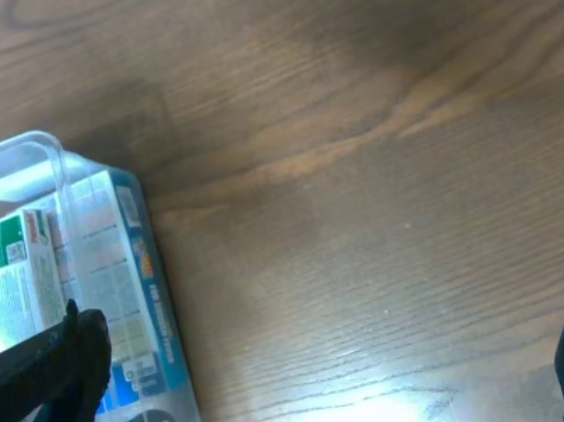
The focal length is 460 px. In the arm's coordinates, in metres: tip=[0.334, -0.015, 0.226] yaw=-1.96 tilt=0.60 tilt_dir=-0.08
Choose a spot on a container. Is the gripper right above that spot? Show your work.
Container: at (23, 171)
Spot straight below the gripper: (400, 278)
Gap right in the picture ≈ -0.254 m
Gap up in the picture ≈ 0.073 m
Picture right, in the arm's axes = (cos(yaw), sin(yaw)) = (cos(-1.96), sin(-1.96)) = (-0.379, -0.925)
Picture up, in the arm's axes = (-sin(yaw), cos(yaw)) = (0.925, -0.379)
Move = gap right × picture right + gap up × picture up = -0.254 × (-0.379, -0.925) + 0.073 × (0.925, -0.379) = (0.164, 0.207) m
Goal = tip + move = (0.334, -0.015) + (0.164, 0.207) = (0.498, 0.192) m
Distance to move = √(0.164² + 0.207²) = 0.264 m
Lined up (within 0.02 m)? 0.264 ≥ 0.02, so no
